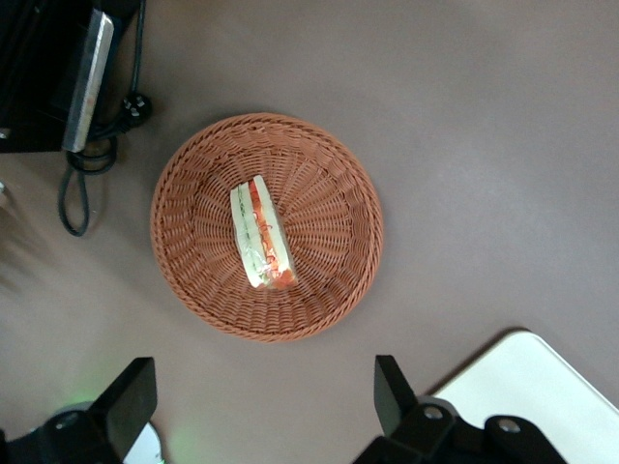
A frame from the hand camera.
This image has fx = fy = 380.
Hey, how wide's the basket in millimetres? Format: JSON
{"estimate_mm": 287}
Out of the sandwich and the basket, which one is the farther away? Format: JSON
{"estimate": "basket"}
